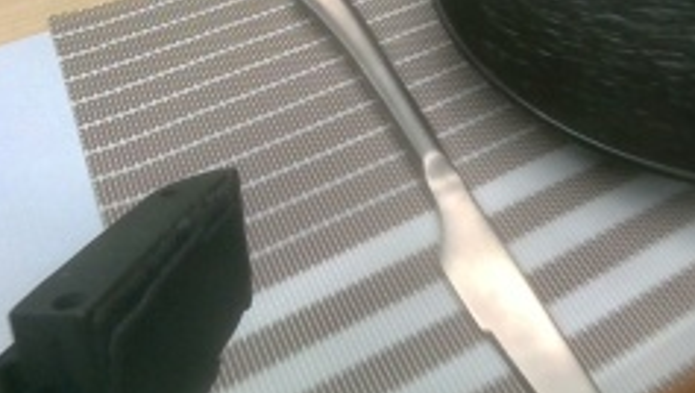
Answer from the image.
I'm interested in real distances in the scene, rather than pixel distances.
The direct distance between the point at [230, 283] and the point at [429, 89] works out to 15 centimetres.
Taking depth into account, the point at [65, 376] and the point at [623, 356] are 15 centimetres apart.
The point at [623, 356] lies at roughly 17 centimetres from the camera.
Weighing the point at [162, 327] against the point at [429, 89] for camera distance, the nearer is the point at [162, 327].
The point at [230, 283] lies at roughly 9 centimetres from the camera.
The segment joining the point at [558, 288] and the point at [95, 262] has a length of 14 centimetres.
